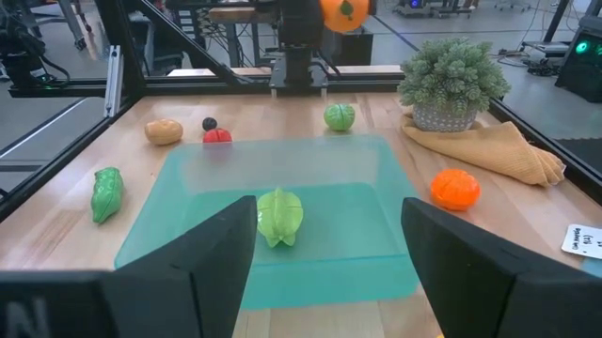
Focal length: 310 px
**Starting at the middle of the photo, does the path to the tan cloth at [492, 146] head towards or away from the right border?**
towards

**Would a rightward sideways sweep of the gripper, in the camera's view, be the direction that could clip the bushy green plant at [454, 78]?**
yes

